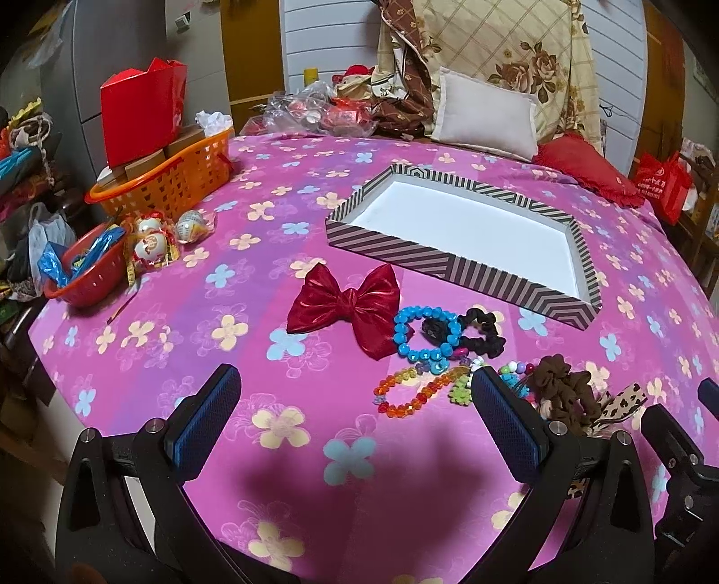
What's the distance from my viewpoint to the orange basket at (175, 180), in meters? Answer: It's roughly 0.371 meters from the lens.
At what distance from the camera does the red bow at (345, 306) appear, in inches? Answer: The depth is 9.5 inches.
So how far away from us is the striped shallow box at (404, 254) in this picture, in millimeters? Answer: Depth: 287 millimeters.
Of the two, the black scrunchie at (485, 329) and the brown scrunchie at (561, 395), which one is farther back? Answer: Farther: the black scrunchie
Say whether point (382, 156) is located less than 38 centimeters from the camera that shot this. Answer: No
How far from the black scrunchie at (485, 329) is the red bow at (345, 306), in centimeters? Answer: About 12.7 centimeters, straight-line.
